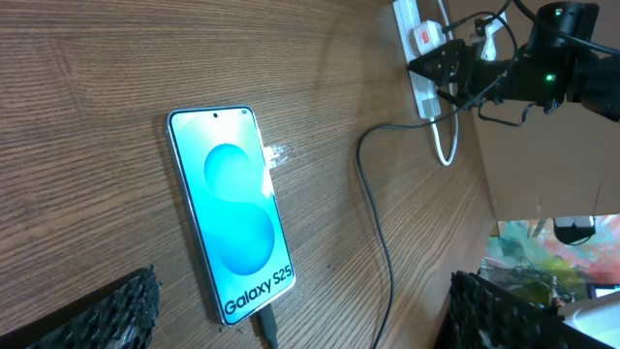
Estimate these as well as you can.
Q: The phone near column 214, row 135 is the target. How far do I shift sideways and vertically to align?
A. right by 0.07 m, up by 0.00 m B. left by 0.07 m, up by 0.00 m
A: B. left by 0.07 m, up by 0.00 m
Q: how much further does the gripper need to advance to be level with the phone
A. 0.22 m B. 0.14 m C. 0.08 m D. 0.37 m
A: B. 0.14 m
